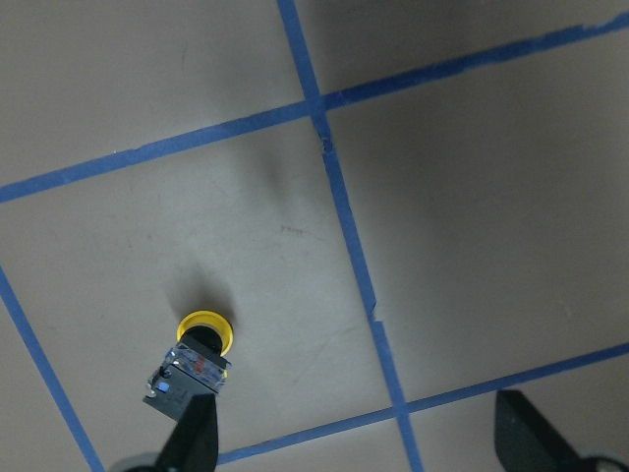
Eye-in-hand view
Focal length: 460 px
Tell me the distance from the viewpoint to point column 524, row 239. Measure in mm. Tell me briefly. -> Roughly 304 mm.
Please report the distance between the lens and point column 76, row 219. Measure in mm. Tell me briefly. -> Point column 76, row 219 sits about 279 mm away.
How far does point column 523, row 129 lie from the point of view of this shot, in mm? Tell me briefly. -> Roughly 285 mm from the viewpoint.
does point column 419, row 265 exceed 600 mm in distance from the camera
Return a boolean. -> false
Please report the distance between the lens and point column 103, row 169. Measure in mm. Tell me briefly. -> 273 mm from the camera.
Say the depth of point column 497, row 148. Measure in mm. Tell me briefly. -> I'd say 287 mm.
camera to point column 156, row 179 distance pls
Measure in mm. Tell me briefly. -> 276 mm from the camera.
